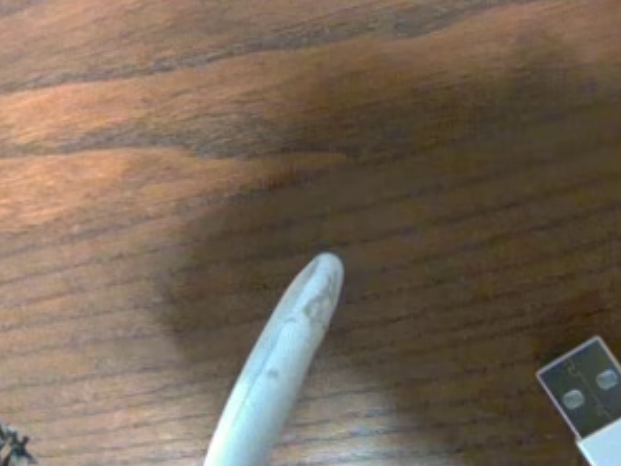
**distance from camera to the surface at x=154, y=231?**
13.9 centimeters.

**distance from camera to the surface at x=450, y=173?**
12.0 centimeters.

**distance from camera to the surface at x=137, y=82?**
14.3 centimeters.

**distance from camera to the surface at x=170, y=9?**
14.1 centimeters.

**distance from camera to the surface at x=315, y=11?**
13.0 centimeters.

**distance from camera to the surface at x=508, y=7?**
11.8 centimeters.

